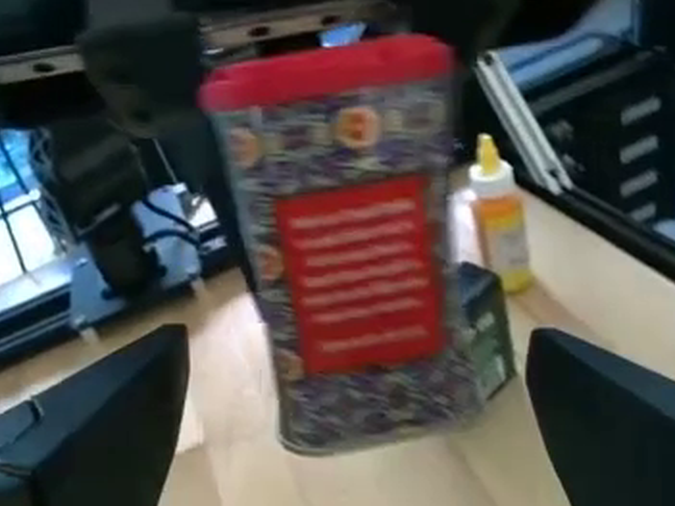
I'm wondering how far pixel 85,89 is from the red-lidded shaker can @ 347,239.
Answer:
0.112 m
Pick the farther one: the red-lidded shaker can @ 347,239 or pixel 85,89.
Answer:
Pixel 85,89
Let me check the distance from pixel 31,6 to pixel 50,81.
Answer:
0.038 m
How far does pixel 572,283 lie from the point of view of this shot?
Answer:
0.453 m
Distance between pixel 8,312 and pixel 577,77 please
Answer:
0.631 m
